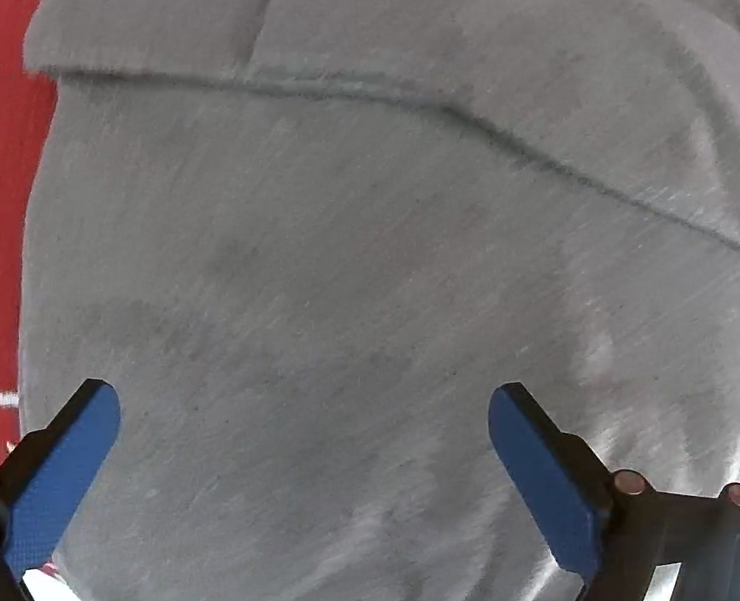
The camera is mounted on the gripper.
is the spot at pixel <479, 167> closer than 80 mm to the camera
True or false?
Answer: False.
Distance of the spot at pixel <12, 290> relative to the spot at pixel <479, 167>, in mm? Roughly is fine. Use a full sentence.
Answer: The distance separating the spot at pixel <479, 167> and the spot at pixel <12, 290> is roughly 222 mm.
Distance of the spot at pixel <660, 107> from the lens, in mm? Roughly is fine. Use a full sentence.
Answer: Looking through the camera, the spot at pixel <660, 107> is about 147 mm away.
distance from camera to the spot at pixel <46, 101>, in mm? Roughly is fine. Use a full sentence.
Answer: The range from the camera to the spot at pixel <46, 101> is 164 mm.
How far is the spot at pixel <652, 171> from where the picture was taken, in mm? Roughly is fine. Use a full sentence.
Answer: The camera depth at the spot at pixel <652, 171> is 145 mm.
